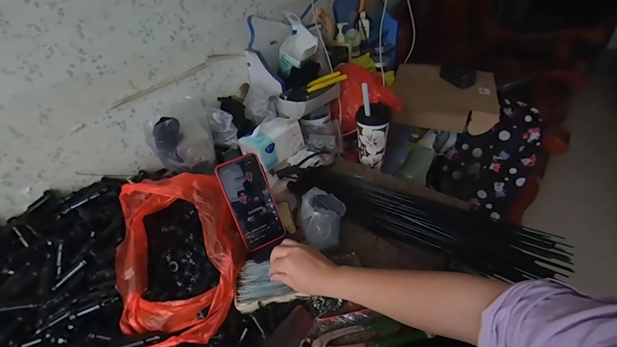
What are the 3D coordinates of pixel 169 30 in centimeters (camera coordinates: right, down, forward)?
(-31.5, -32.5, 70.0)

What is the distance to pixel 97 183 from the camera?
69.0 cm

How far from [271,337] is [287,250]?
0.442 feet

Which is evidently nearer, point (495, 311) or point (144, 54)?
point (495, 311)

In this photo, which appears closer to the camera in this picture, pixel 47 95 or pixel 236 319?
pixel 236 319

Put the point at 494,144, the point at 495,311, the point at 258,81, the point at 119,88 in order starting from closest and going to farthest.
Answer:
the point at 495,311 → the point at 119,88 → the point at 258,81 → the point at 494,144

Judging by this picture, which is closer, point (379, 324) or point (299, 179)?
point (379, 324)

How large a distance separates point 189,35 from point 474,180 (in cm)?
118.2

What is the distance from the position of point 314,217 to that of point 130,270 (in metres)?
0.313

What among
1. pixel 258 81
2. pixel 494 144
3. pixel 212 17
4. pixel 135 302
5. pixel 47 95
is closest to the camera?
pixel 135 302

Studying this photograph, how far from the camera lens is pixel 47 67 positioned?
0.564 m

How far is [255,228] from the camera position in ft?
1.813

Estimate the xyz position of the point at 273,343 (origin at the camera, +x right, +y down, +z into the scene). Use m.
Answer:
(-0.053, 0.260, 0.471)

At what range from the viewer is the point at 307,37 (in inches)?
35.93

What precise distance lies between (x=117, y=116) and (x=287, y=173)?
404mm

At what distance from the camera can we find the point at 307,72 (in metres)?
0.931

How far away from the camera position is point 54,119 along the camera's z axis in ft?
1.958

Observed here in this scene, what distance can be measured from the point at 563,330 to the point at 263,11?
0.933 m

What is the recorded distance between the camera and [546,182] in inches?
51.83

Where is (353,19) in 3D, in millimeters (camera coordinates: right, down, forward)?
(179, -606, 1216)

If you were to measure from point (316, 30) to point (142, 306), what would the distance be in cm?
76.5

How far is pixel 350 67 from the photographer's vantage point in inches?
36.79

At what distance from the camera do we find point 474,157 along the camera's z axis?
49.82 inches
